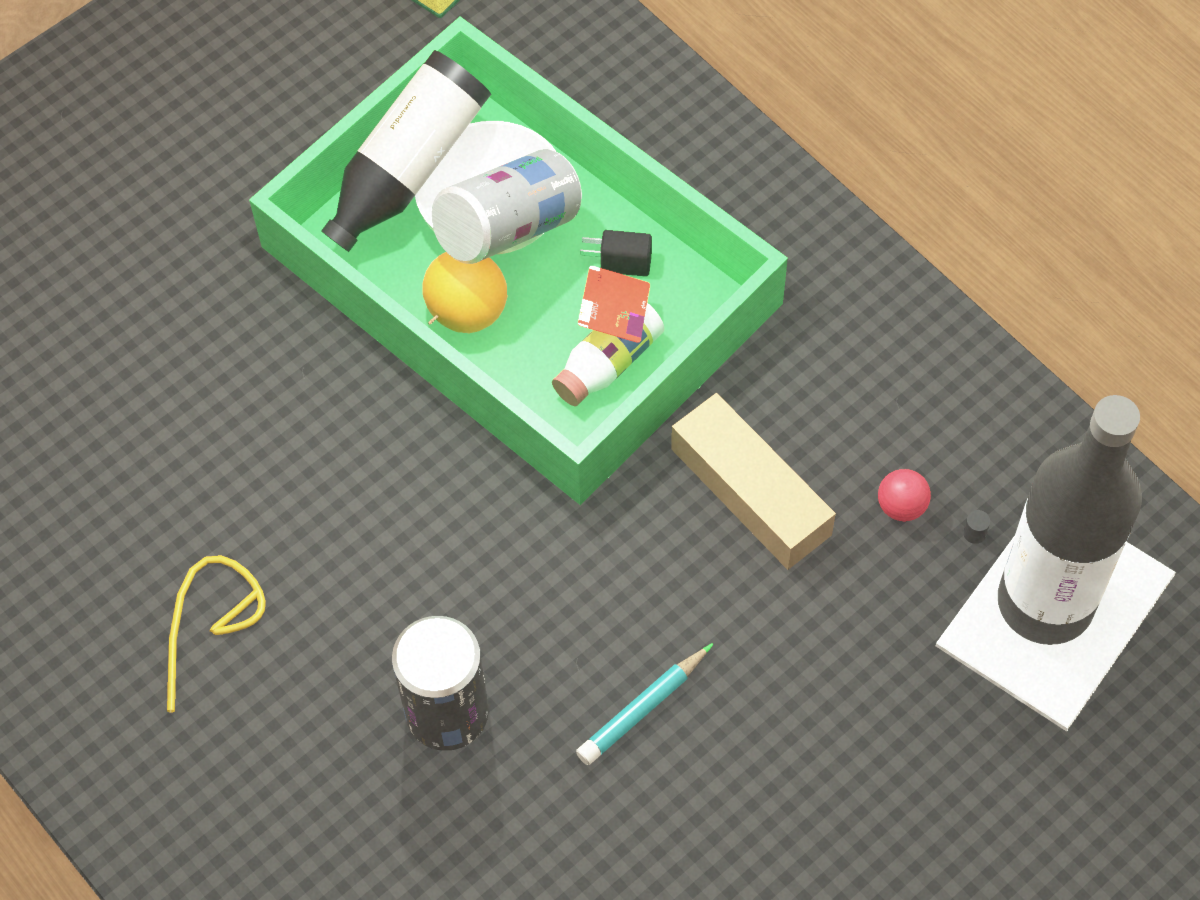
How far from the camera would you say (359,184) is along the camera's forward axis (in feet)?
6.506

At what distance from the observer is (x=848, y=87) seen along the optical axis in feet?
10.215

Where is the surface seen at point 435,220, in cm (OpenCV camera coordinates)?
(-13.5, -18.9, 193.2)

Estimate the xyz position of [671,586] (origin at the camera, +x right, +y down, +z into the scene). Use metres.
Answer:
(0.058, 0.111, 1.909)

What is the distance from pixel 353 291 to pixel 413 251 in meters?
0.104

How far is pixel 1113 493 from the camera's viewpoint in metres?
1.605

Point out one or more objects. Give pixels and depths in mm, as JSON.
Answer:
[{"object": "cylinder", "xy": [976, 526], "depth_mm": 1903}]

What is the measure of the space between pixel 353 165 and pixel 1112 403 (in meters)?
0.734

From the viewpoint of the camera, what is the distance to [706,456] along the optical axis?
75.48 inches

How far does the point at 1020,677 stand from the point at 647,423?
37.9 cm

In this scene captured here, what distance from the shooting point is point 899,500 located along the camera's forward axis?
1.900 m

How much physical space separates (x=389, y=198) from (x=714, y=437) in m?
0.345

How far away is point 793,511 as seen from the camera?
189.3 centimetres

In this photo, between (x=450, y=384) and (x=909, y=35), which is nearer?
(x=450, y=384)

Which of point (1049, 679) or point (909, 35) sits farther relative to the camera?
point (909, 35)

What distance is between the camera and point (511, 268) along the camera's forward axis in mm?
2048

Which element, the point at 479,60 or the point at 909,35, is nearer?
the point at 479,60

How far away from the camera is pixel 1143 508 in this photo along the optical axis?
1.935m
